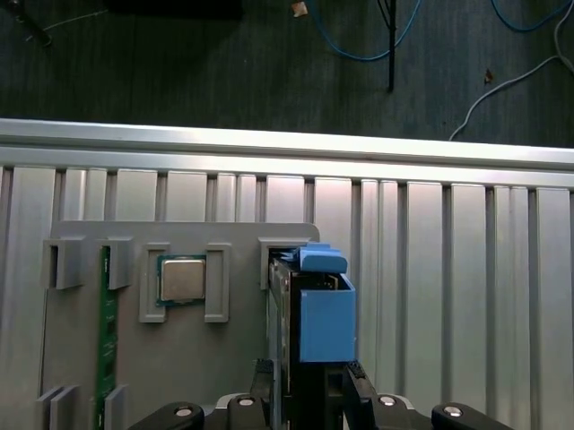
Question: what depth is the point at (23, 81) at
(Unit: metres)
Answer: 1.072 meters

Question: Tell me the distance between the camera and the point at (457, 43). (Unit: metres)
Answer: 1.205 meters

Question: camera distance: the point at (160, 31) less than the point at (201, 200)? Answer yes or no.
Answer: No

Question: Is the point at (23, 354) less than 0.5 meters from the camera? Answer yes or no.
Answer: Yes

